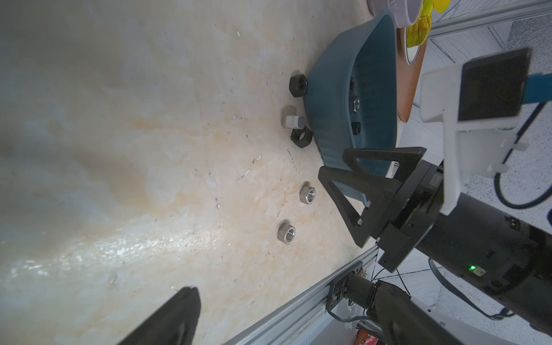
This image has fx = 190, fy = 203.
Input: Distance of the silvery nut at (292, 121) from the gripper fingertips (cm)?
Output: 16.7 cm
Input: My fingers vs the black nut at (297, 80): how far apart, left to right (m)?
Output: 0.018 m to the right
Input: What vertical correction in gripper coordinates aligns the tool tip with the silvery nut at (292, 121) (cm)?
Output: 4.6 cm up
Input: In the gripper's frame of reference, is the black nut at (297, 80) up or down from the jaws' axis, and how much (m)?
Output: 0.084 m up
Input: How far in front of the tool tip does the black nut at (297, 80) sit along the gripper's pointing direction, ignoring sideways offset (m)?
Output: 0.181 m
